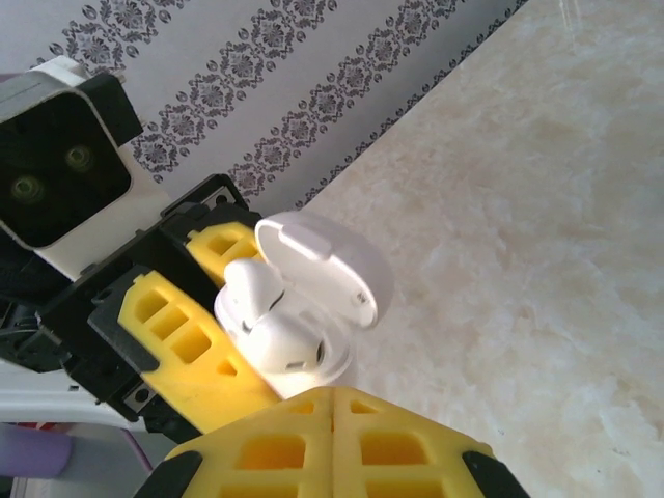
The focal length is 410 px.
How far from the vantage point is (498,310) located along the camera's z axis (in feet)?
1.32

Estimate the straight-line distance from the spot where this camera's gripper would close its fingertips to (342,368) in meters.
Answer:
0.009

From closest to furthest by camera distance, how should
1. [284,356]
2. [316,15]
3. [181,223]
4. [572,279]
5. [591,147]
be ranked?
[284,356] → [181,223] → [572,279] → [591,147] → [316,15]

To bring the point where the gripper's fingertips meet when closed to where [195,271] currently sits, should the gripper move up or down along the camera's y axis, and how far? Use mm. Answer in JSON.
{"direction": "up", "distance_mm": 28}

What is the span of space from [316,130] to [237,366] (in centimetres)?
61.1

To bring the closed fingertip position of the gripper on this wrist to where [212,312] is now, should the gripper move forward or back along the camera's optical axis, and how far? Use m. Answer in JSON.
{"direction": "forward", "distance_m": 0.077}

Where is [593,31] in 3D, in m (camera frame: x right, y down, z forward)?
(0.329, -0.279, 0.507)

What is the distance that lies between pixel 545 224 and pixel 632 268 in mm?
90

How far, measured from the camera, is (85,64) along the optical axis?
19.68 inches

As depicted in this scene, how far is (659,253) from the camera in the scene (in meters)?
0.35

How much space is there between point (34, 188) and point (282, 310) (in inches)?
3.49

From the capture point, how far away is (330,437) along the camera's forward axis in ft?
0.22

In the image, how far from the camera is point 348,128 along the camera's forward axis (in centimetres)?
69.5

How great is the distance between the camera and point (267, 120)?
0.63m

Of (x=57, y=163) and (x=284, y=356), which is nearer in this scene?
(x=284, y=356)

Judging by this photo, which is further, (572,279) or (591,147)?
(591,147)

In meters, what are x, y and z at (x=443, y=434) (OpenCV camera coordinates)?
(0.019, 0.031, 0.069)

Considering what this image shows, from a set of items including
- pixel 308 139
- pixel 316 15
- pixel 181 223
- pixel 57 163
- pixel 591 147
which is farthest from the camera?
pixel 308 139

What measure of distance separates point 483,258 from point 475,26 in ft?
1.49

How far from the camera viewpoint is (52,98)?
0.12 meters

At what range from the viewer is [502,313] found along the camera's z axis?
1.313ft

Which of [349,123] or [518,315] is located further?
[349,123]

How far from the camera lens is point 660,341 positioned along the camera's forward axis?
0.32 metres

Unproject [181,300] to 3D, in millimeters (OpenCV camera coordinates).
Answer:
(-48, 15, 130)

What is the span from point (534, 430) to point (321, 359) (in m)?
0.32

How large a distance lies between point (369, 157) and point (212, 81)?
0.25 meters

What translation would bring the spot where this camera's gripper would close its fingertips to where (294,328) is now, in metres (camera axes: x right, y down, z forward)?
(-0.010, -0.017, 0.005)
